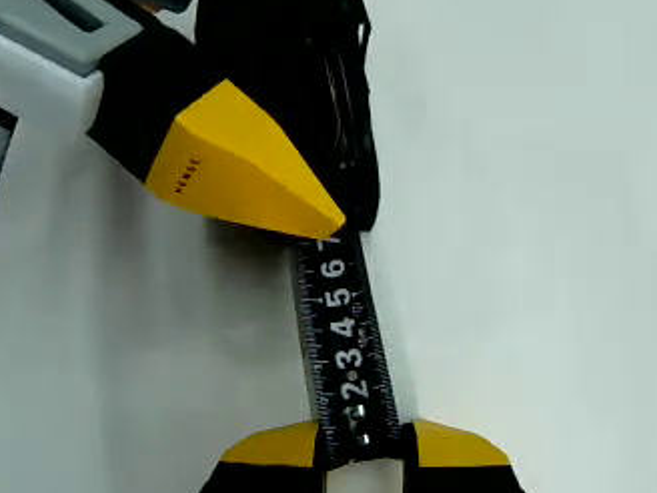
Estimate, in the real 3D scene, the distance from point (219,265) to the black tape measure at (315,61).
Answer: Approx. 8.4cm.
What's the distance from my viewpoint to point (507,149)?
Answer: Approx. 15.7cm.
From the camera's point of view, is point (343,241) or point (403,199) farther away?
Answer: Point (403,199).
The black tape measure at (315,61) is how far from the camera?
Answer: Approx. 11.4cm.
So how far away from us is point (515,41) in this picture?
Answer: Approx. 17.5cm.
From where this photo was taken, how far away is point (571,455)?
Answer: Approx. 11.5cm.
Which has the larger depth value, point (267,163) or point (219,265)?
Answer: Point (219,265).
Please compute the straight-line distance between point (267,163) and point (571,455).
Answer: Approx. 13.4cm.
